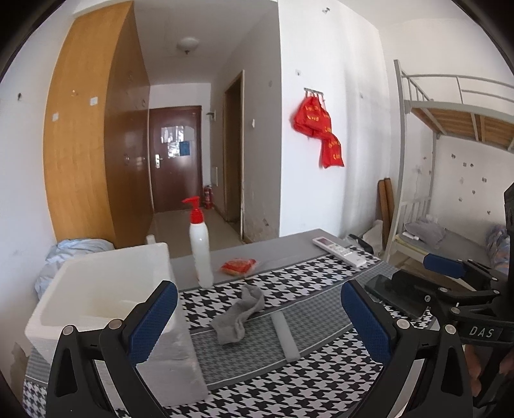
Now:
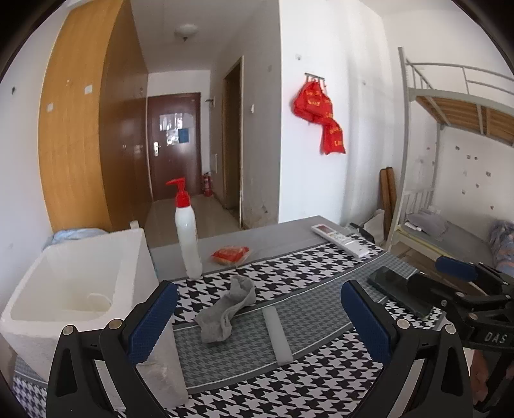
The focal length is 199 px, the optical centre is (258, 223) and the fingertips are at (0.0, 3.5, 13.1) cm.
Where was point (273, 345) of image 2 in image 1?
[282, 344]
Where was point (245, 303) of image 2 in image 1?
[256, 309]
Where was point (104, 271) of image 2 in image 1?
[128, 281]
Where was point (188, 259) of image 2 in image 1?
[201, 270]
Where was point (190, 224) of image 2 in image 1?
[204, 238]
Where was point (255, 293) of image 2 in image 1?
[264, 300]
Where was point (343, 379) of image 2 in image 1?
[345, 373]
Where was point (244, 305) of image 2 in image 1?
[255, 311]
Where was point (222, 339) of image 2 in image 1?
[237, 340]
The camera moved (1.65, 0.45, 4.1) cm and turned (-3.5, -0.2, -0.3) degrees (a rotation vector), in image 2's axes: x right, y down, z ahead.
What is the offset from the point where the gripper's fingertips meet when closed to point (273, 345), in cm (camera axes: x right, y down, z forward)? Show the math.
In image 1: (282, 344)
Lens distortion: too large to triangulate
Estimated depth ≈ 23.6 cm
Right of the camera ≈ 2.1 cm
Down from the camera ≈ 16.7 cm
Offset = (right, down, depth) - fingertips = (2.1, 16.7, 23.6) - (0.0, 3.5, 13.1) = (2.1, 13.2, 10.5) cm
If I closed now, would that point be between the fingertips? no
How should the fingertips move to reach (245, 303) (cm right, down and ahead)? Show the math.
In image 1: (256, 309)
Lens distortion: too large to triangulate
Estimated depth ≈ 29.8 cm
Right of the camera ≈ -2.1 cm
Down from the camera ≈ 12.7 cm
Offset = (right, down, depth) - fingertips = (-2.1, 12.7, 29.8) - (0.0, 3.5, 13.1) = (-2.1, 9.2, 16.7) cm
If I closed now, would that point be between the fingertips? no
